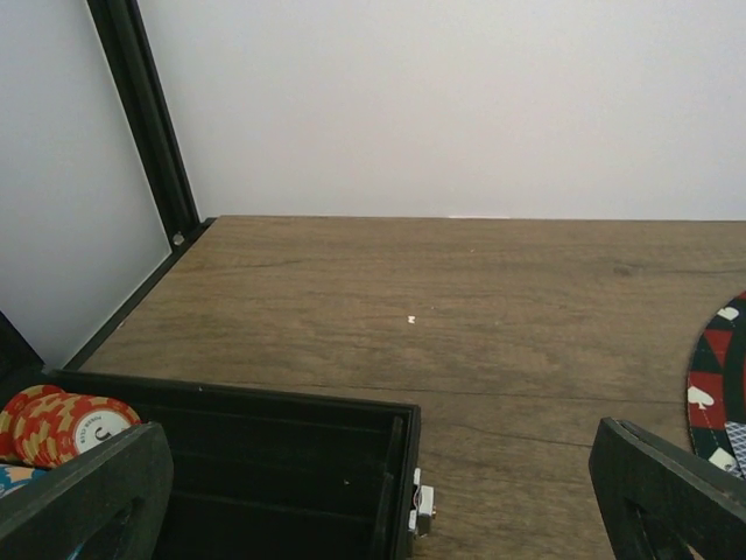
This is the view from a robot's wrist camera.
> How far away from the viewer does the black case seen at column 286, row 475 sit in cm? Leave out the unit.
21.1
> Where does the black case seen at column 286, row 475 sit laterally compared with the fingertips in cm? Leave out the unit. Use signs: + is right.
-4.3
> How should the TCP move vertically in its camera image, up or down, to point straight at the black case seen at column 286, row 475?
down
